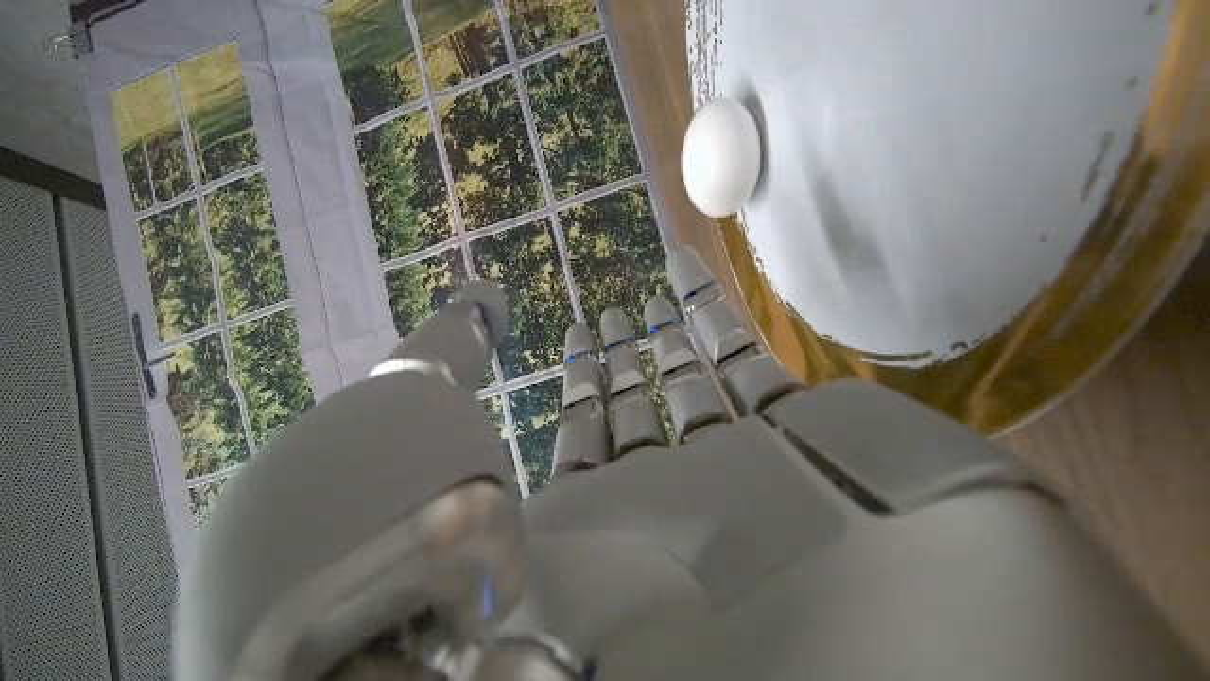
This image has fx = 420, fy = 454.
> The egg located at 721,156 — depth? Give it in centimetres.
22.5 cm
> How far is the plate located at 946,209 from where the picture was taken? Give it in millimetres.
126 mm
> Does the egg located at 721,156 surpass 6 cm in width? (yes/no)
no
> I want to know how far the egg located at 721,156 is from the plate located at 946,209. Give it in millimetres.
120 mm
